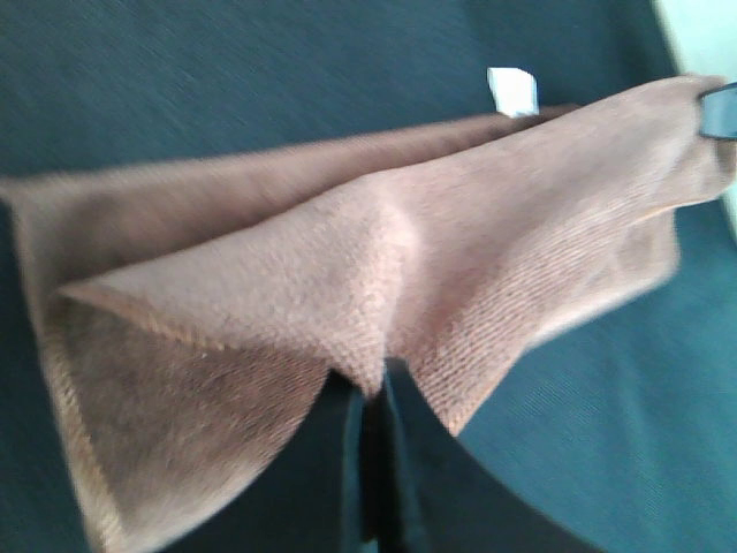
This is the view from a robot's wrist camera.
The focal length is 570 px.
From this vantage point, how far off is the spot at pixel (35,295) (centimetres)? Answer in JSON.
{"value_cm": 17.3}
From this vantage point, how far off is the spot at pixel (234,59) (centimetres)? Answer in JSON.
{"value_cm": 23.7}
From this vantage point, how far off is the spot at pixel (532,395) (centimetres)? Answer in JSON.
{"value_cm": 29.3}
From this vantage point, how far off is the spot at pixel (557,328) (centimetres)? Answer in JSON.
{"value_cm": 31.1}
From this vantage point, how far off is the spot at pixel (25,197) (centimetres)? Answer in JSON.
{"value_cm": 18.0}
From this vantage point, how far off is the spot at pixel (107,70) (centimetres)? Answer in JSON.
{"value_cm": 20.8}
